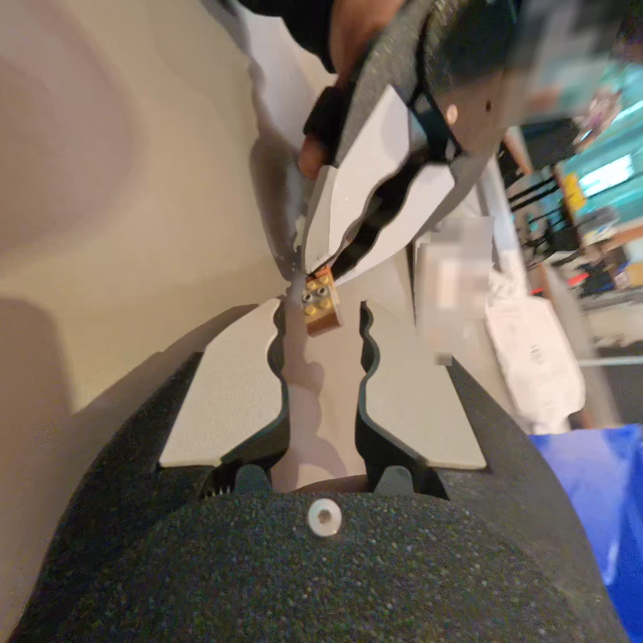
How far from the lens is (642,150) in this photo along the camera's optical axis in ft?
14.862

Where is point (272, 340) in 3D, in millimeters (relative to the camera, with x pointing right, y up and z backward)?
(-17, -6, -99)

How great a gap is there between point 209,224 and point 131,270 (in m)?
0.047

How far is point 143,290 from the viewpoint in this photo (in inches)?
4.89

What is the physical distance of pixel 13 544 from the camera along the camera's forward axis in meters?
0.085

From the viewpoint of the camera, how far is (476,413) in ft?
0.241

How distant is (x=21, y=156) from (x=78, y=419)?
0.335 ft

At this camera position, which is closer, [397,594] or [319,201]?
[397,594]

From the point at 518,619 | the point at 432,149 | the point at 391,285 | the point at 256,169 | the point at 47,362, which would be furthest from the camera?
the point at 391,285

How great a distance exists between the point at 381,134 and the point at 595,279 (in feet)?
21.162

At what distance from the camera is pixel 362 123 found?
12.6 cm

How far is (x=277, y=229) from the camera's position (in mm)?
182

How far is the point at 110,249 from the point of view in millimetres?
120

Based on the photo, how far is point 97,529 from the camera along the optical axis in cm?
5.1

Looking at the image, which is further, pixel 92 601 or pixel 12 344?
pixel 12 344

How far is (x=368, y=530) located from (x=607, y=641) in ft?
0.118

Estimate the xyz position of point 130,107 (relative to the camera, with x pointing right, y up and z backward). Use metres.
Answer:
(-0.094, 0.106, -0.141)

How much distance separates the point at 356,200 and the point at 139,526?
0.469 ft

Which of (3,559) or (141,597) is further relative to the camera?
(3,559)

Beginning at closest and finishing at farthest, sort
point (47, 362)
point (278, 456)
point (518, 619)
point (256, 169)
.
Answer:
point (518, 619), point (278, 456), point (47, 362), point (256, 169)

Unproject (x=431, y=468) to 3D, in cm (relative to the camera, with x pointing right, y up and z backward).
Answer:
(2.4, -3.2, -6.2)

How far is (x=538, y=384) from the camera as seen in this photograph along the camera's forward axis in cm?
36.9

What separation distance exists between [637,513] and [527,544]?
399 mm
